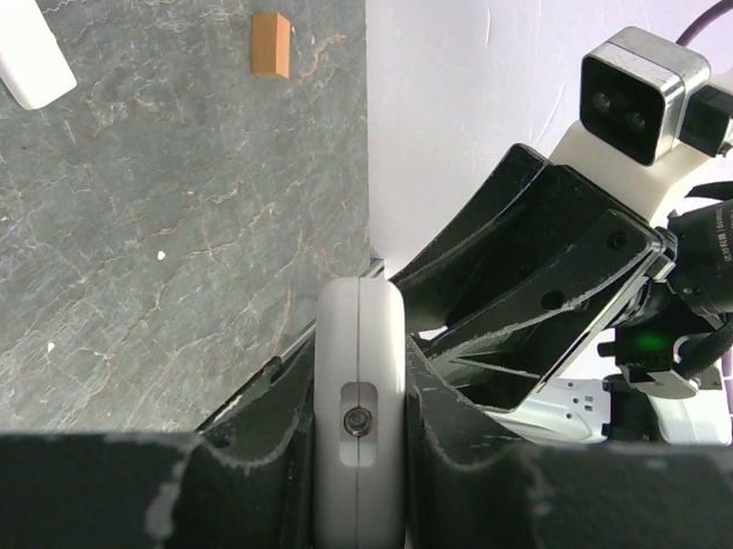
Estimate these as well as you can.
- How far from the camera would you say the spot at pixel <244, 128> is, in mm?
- 434 mm.
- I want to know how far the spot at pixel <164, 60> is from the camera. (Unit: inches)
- 13.1 in.
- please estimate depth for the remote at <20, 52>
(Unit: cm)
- 23.6 cm.
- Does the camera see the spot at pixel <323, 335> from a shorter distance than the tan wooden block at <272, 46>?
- Yes.
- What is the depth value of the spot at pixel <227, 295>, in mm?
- 429 mm.
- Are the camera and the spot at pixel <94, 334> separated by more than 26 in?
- No.
